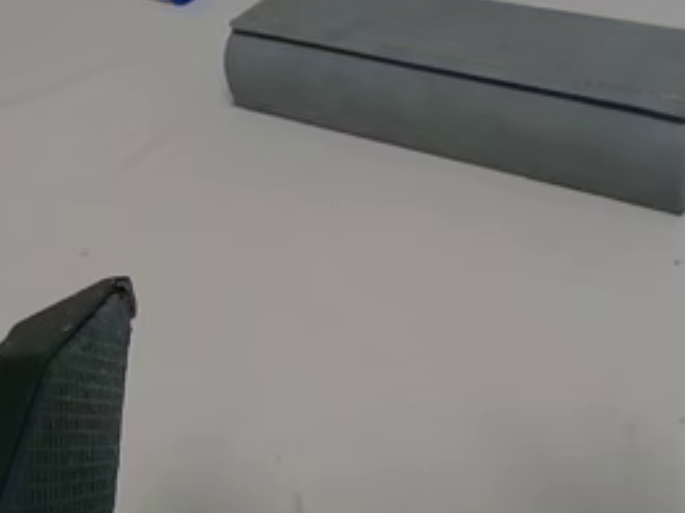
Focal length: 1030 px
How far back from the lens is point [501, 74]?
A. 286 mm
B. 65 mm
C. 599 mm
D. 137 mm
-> A.
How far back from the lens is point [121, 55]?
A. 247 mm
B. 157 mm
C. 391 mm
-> C.
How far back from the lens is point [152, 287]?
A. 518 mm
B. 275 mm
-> B.
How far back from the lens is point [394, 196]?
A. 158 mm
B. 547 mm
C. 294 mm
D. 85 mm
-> C.
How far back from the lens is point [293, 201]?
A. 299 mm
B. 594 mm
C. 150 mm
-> A.
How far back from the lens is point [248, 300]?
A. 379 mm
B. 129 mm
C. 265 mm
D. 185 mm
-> C.
